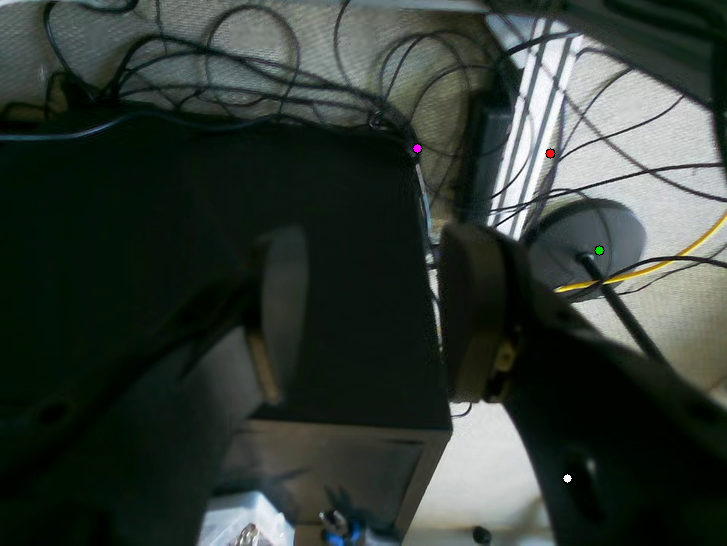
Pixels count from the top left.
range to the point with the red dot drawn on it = 65.9 centimetres
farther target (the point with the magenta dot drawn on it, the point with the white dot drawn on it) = The point with the magenta dot drawn on it
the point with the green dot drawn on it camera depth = 75.0 centimetres
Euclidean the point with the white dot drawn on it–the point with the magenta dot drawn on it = 62.6 centimetres
